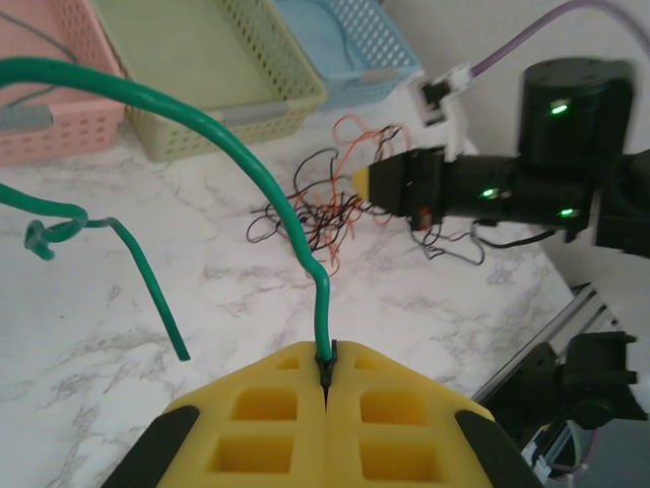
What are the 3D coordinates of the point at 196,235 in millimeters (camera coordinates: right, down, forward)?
(-131, -8, 410)

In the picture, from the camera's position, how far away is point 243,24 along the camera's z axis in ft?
1.774

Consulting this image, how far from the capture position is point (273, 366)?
7.8cm

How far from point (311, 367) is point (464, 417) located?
30 millimetres

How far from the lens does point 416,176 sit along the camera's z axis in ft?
1.168

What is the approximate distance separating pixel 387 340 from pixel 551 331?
0.310 meters

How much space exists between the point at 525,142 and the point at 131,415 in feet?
1.224

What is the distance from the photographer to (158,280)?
374 millimetres

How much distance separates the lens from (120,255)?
1.207ft

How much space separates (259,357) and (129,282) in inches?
5.52

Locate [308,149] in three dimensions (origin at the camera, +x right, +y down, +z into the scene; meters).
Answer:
(-0.020, -0.125, 0.535)

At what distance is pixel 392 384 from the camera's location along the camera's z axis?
0.235ft

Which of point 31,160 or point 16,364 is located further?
point 31,160

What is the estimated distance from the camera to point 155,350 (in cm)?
34.7

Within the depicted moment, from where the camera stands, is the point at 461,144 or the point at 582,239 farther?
the point at 582,239

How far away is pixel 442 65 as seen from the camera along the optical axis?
805mm

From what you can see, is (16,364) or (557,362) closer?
(16,364)
